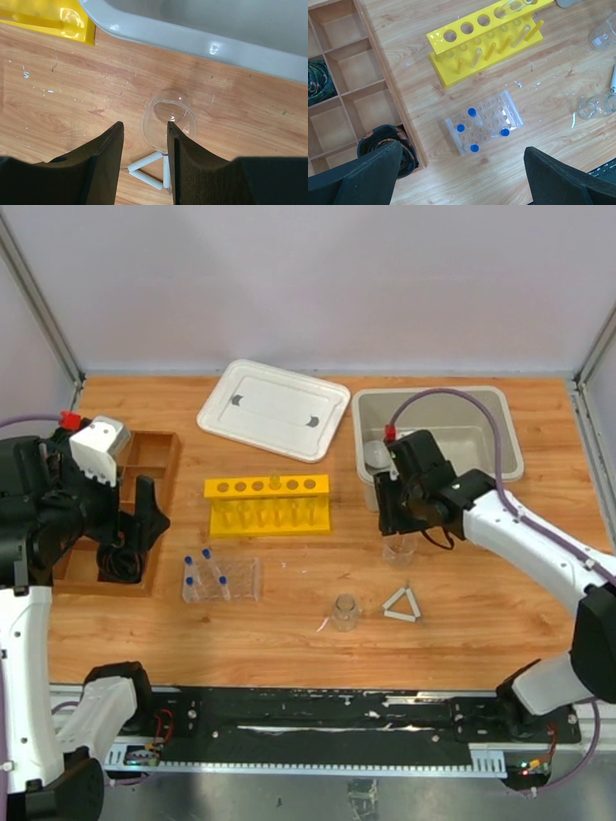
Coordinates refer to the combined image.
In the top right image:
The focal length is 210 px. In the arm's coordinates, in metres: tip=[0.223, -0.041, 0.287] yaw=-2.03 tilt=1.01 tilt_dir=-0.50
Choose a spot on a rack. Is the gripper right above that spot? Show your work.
Rack: at (491, 116)
Where the gripper would land: (453, 148)
Offset right in the picture: about 0.074 m
Offset up in the picture: about 0.065 m
Picture right, in the arm's axes = (cos(yaw), sin(yaw)) = (cos(-2.03), sin(-2.03)) = (-0.443, -0.896)
Picture up, in the arm's axes = (-sin(yaw), cos(yaw)) = (0.896, -0.443)
Move = offset right * picture right + offset up * picture up = 0.074 * (-0.443, -0.896) + 0.065 * (0.896, -0.443) = (0.025, -0.095) m
Target = tip + move = (0.223, -0.041) + (0.025, -0.095) = (0.248, -0.136) m
Length of the move = sqrt(0.025^2 + (-0.095)^2) = 0.098 m
Lined up (within 0.02 m)? 0.098 >= 0.02, so no
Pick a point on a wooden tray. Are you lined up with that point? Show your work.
Wooden tray: at (365, 64)
Where the gripper would land: (453, 148)
Offset right in the picture: about -0.179 m
Offset up in the picture: about 0.161 m
Picture right, in the arm's axes = (cos(yaw), sin(yaw)) = (cos(-2.03), sin(-2.03)) = (-0.443, -0.896)
Picture up, in the arm's axes = (-sin(yaw), cos(yaw)) = (0.896, -0.443)
Move = offset right * picture right + offset up * picture up = -0.179 * (-0.443, -0.896) + 0.161 * (0.896, -0.443) = (0.224, 0.089) m
Target = tip + move = (0.223, -0.041) + (0.224, 0.089) = (0.447, 0.048) m
Length of the move = sqrt(0.224^2 + 0.089^2) = 0.241 m
Lined up (within 0.02 m)? 0.241 >= 0.02, so no
